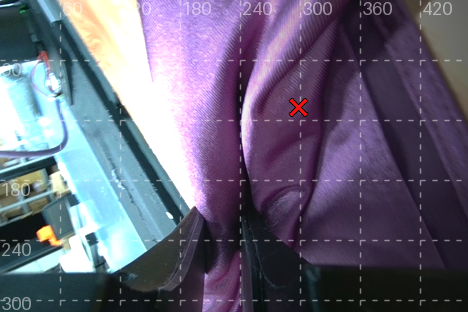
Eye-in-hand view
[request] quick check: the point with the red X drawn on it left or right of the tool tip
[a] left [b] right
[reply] b
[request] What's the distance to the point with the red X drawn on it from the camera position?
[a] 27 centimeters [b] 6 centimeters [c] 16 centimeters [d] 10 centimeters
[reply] d
